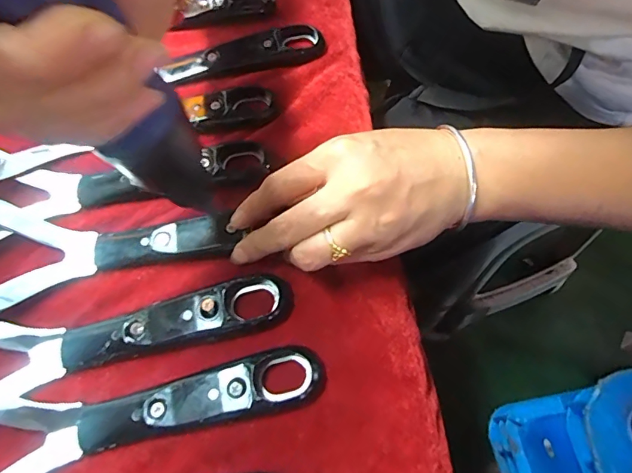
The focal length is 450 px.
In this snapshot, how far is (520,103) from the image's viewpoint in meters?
0.352

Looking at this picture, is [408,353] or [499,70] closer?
[408,353]

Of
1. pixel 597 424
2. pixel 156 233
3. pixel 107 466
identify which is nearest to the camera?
pixel 597 424

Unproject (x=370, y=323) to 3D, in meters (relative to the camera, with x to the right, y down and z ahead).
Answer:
(0.032, 0.050, 0.261)

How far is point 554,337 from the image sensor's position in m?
0.868

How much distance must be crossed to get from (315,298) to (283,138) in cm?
11.5

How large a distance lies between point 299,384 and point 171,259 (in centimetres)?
10.7

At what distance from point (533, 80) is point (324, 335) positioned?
251mm

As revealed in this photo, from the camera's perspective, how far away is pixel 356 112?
33.0cm

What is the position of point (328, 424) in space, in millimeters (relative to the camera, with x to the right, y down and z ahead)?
(7, 98, 241)

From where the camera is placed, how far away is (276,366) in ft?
0.821

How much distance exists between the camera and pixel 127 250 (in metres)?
0.275

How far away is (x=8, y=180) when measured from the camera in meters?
0.287

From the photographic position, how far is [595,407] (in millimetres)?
186

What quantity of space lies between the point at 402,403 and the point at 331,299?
0.068 m

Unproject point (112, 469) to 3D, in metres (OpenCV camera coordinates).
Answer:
(-0.102, 0.117, 0.236)

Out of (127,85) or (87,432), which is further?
(87,432)

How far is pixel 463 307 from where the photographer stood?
80.3cm

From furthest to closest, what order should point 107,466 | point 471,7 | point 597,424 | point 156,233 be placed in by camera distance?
point 471,7
point 156,233
point 107,466
point 597,424

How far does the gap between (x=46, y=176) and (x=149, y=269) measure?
0.324 ft

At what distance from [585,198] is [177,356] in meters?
0.241

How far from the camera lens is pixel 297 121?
12.41 inches

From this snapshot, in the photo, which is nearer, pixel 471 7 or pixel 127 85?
pixel 127 85
